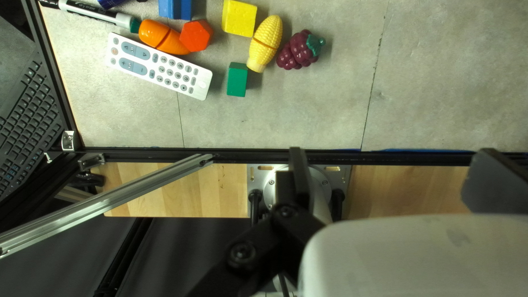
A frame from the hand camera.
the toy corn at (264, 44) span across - 3.5 centimetres.
